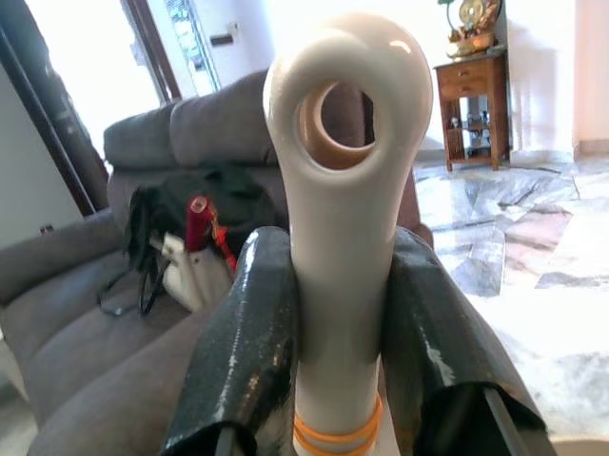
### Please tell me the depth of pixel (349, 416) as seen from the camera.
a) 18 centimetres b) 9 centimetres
b) 9 centimetres

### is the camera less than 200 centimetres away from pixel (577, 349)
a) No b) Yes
b) Yes

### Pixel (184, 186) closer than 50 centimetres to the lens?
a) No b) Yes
a) No

